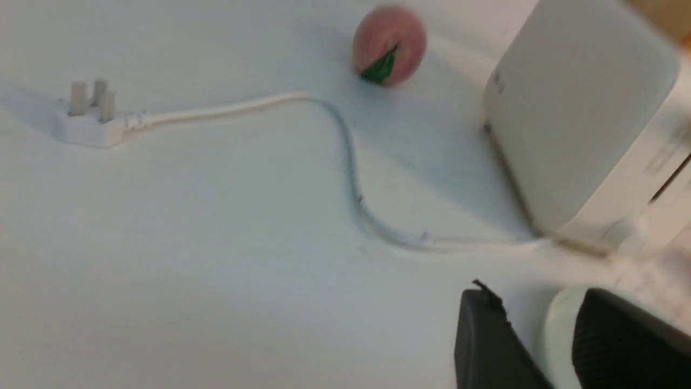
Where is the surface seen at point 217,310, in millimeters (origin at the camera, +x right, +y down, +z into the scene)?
(-68, 57, 255)

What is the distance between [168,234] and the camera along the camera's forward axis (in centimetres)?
27.8

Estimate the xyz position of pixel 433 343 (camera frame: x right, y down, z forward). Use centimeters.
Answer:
(5.2, 8.8, 30.0)

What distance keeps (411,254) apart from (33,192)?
23.7cm

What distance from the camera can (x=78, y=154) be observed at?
0.968 ft

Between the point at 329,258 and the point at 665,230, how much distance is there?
0.300m

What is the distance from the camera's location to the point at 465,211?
0.425 meters

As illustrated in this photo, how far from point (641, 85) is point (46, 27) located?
1.472 ft

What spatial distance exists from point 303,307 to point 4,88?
0.779 feet

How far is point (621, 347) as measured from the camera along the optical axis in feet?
0.314

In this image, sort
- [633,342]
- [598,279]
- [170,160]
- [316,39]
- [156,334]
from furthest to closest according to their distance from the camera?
[316,39]
[598,279]
[170,160]
[156,334]
[633,342]

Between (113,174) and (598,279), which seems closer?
(113,174)

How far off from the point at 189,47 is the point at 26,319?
0.295 metres

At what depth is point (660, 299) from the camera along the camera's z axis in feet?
1.503

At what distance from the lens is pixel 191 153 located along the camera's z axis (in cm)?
33.7

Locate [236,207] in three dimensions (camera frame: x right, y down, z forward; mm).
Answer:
(-72, 5, 315)

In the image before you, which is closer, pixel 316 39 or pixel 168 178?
pixel 168 178

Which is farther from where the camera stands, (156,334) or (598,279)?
(598,279)

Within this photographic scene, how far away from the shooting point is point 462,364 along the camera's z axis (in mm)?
112

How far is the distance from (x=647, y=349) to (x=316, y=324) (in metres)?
0.201

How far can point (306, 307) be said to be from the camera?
27.9 cm

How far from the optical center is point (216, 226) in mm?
297

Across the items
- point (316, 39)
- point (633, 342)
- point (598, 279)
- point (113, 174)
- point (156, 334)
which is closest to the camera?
point (633, 342)
